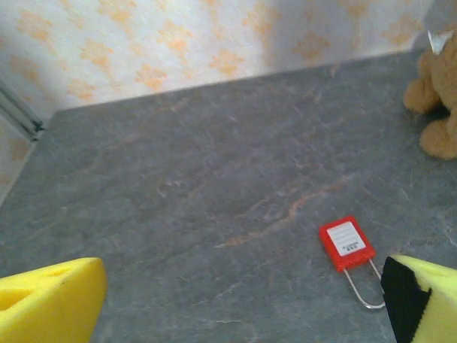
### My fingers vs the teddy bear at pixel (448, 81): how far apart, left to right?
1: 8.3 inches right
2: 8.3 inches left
1

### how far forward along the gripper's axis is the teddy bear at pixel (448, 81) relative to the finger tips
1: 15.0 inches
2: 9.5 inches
2

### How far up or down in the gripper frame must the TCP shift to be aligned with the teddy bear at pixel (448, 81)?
0.7 inches up.

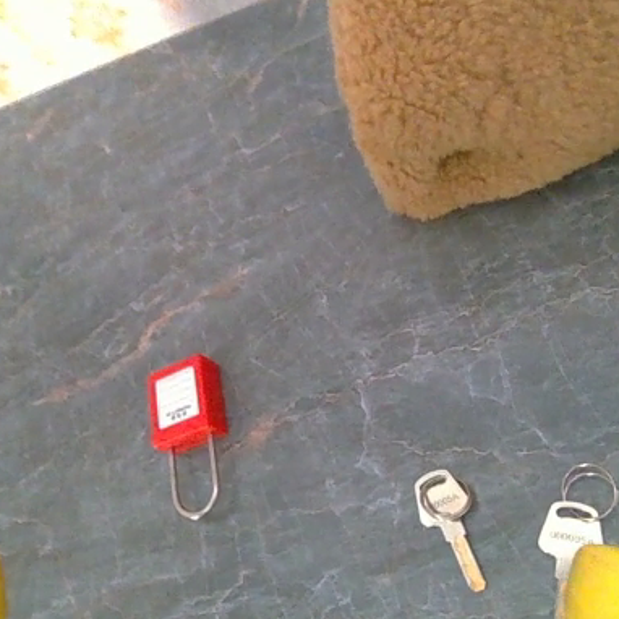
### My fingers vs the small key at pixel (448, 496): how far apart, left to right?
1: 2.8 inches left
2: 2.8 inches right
2

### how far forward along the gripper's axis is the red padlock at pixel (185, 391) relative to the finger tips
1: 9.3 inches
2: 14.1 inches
1

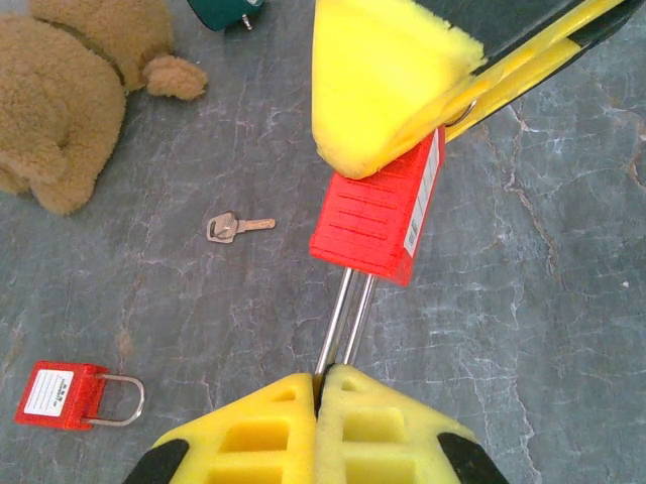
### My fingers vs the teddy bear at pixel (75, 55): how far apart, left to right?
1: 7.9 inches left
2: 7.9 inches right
1

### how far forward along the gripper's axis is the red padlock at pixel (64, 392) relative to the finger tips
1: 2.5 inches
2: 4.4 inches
2

